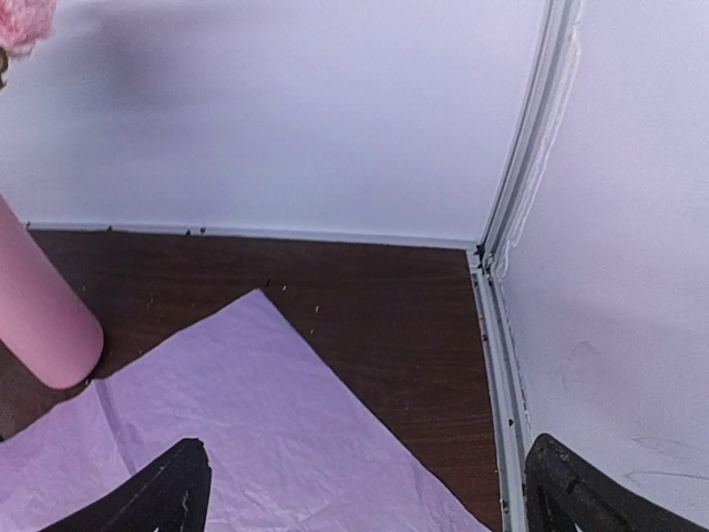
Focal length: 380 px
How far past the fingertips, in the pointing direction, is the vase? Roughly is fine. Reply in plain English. I'd say 199 mm.
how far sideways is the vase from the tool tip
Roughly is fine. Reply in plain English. 352 mm to the left.
